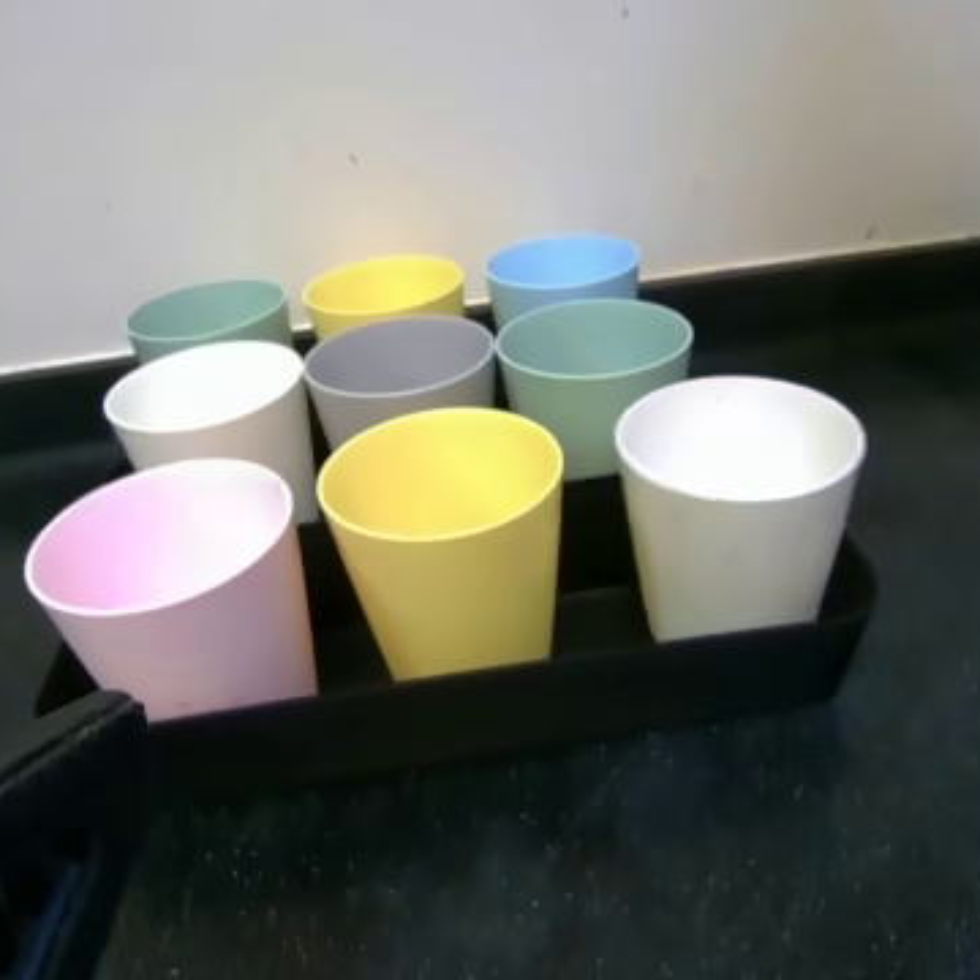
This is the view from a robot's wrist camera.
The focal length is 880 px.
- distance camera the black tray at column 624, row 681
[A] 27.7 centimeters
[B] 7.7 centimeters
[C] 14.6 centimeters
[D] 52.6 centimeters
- [A]
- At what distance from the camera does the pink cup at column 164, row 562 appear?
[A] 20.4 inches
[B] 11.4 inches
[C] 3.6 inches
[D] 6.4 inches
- [B]
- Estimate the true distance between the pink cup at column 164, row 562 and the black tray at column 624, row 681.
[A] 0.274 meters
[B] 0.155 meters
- [B]
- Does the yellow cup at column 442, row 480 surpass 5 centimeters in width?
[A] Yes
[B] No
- [A]
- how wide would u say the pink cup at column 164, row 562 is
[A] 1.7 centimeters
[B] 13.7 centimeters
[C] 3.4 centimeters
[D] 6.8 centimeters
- [D]
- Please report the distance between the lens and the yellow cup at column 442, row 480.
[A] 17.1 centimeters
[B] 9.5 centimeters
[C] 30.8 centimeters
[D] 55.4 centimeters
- [C]
